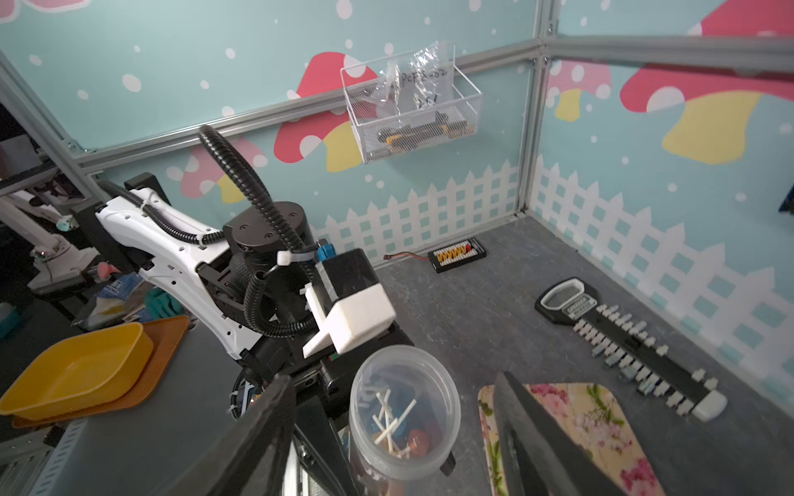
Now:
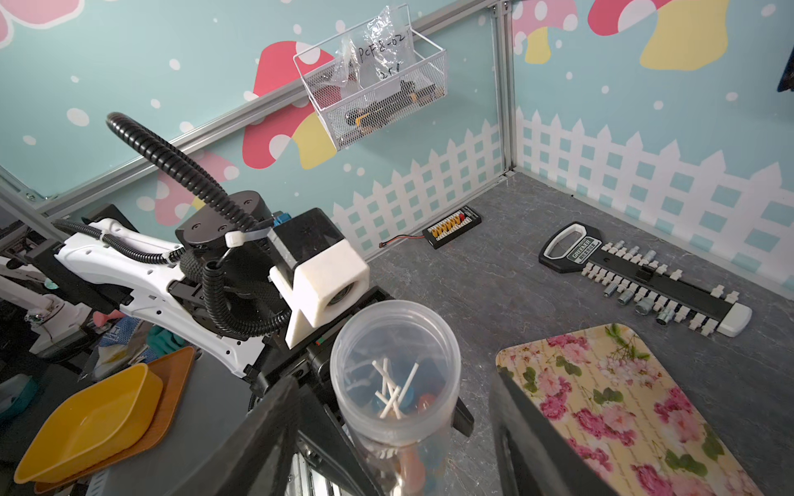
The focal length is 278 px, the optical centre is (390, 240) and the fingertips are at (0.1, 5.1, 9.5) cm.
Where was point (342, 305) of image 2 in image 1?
[365, 338]
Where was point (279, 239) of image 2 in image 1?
[325, 273]
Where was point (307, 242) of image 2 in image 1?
[348, 280]
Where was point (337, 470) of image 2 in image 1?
[327, 475]
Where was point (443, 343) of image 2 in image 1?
[447, 397]
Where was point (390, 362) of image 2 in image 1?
[391, 393]
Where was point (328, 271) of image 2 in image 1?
[363, 311]
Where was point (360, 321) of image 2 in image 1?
[380, 358]
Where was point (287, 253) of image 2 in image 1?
[330, 287]
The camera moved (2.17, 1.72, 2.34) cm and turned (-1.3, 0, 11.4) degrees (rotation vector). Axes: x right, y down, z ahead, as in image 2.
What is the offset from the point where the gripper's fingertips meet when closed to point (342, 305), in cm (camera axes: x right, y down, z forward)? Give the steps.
Match in image 1: (365, 338)
Lens distortion: small
Corrected for the turn = (365, 338) rotated by (1.3, 0, -11.4) degrees = (384, 334)
Parallax in x = 384 - 342 = 42 px
Pixels from centre = 384 - 390 = -6 px
Depth = (focal length * move right - pixels from centre * move ahead) / parallax = (278 * 2.17 - (-6) * 2.34) / 42 = (603.26 - (-14.04)) / 42 = 617.3 / 42 = 14.7 cm
Right of the camera ~ -2.6 cm
Down from the camera ~ 3.2 cm
From the fingertips = (right, down, depth) - fingertips = (-2.6, 3.2, 14.7) - (0.1, 5.1, 9.5) = (-2.7, -1.9, 5.2) cm
Would closing now pinch that exact spot? no
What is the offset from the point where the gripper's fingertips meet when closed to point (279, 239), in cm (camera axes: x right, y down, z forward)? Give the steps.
Match in image 1: (325, 273)
Lens distortion: small
Corrected for the turn = (325, 273) rotated by (1.3, 0, -11.4) degrees = (332, 279)
Parallax in x = 332 - 279 = 53 px
Pixels from centre = 332 - 390 = -58 px
Depth = (focal length * move right - pixels from centre * move ahead) / parallax = (278 * 2.17 - (-58) * 2.34) / 53 = (603.26 - (-135.72)) / 53 = 738.98 / 53 = 13.9 cm
Right of the camera = (x - centre x) * depth / focal length = (279 - 390) * 13.9 / 278 = -5.6 cm
Down from the camera = (y - centre y) * depth / focal length = (239 - 240) * 13.9 / 278 = -0.1 cm
From the fingertips = (right, down, depth) - fingertips = (-5.6, -0.1, 13.9) - (0.1, 5.1, 9.5) = (-5.7, -5.2, 4.4) cm
Would closing now pinch that exact spot? no
